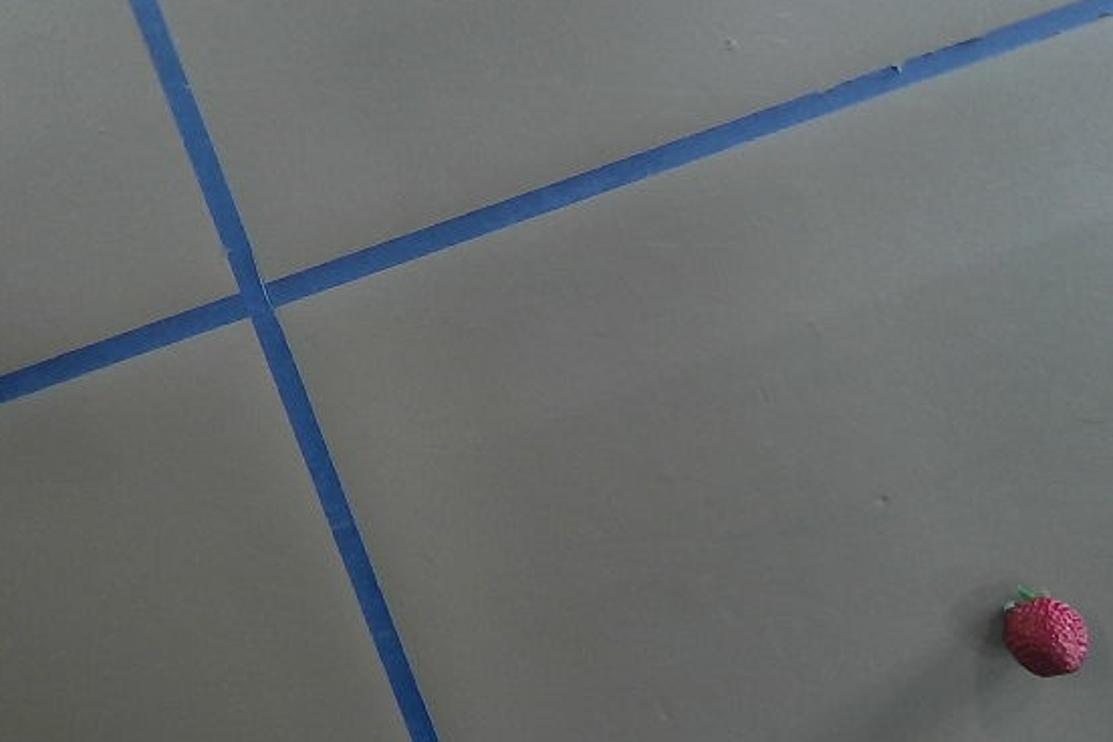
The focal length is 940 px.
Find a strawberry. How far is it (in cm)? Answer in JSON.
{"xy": [1047, 634], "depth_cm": 36.0}
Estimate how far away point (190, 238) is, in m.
0.36
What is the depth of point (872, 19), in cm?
36.9
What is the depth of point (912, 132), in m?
0.37
